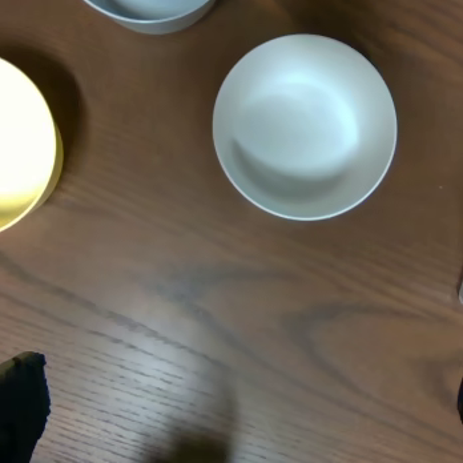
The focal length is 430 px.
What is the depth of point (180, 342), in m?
0.318
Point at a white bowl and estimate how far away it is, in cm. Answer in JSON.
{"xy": [305, 109], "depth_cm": 32.1}
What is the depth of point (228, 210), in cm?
32.0
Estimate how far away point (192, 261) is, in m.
0.318
